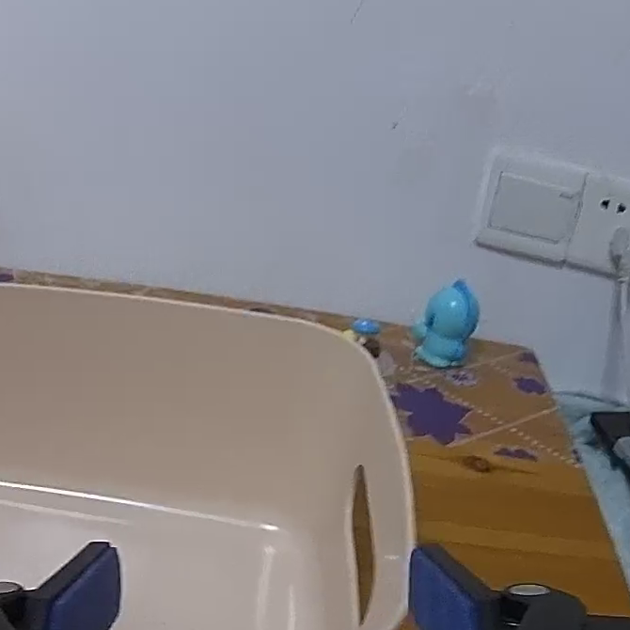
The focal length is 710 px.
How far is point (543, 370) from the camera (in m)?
0.662
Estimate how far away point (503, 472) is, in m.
0.454
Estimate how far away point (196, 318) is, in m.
0.330
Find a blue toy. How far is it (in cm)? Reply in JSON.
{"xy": [448, 322], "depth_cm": 55.8}
